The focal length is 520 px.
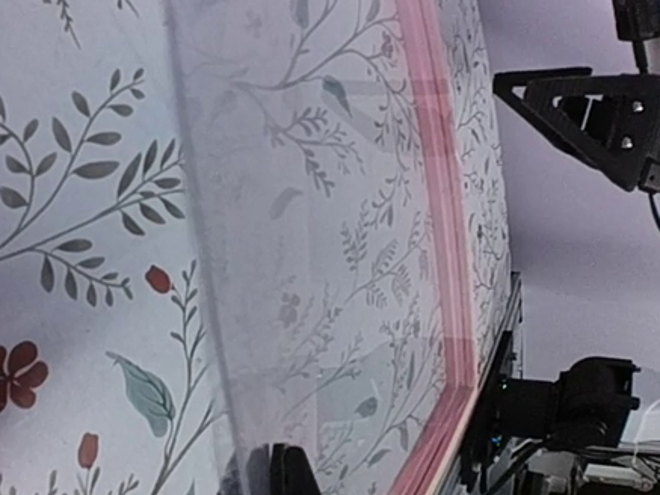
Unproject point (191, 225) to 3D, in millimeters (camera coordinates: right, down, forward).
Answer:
(-39, -6, 142)

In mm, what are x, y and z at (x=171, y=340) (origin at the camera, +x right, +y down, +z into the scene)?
(-43, 26, 137)

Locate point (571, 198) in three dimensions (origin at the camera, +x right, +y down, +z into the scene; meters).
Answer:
(0.300, -0.055, 0.590)

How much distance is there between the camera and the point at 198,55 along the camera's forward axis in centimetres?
14.2

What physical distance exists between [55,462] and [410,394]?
234mm

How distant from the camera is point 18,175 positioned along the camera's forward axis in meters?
0.095

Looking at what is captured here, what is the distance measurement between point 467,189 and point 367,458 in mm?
239

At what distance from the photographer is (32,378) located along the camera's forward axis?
0.099 metres

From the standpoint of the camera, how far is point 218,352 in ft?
0.503

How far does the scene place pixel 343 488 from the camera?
0.766 feet

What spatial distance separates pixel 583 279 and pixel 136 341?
0.638 metres

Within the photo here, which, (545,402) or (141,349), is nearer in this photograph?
(141,349)

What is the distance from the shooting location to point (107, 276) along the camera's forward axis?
0.386 ft

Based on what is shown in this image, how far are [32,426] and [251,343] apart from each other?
3.20 inches

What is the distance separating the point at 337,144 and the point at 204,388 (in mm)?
118

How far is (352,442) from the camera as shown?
0.240m

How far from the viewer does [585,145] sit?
0.847 feet

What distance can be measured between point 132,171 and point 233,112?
4.5 centimetres

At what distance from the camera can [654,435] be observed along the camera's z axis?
15.89 inches

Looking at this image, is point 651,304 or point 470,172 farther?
point 651,304

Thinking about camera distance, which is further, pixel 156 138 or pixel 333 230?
pixel 333 230

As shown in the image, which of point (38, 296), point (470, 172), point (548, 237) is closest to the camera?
point (38, 296)

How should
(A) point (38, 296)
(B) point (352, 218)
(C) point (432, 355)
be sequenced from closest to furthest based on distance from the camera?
(A) point (38, 296)
(B) point (352, 218)
(C) point (432, 355)
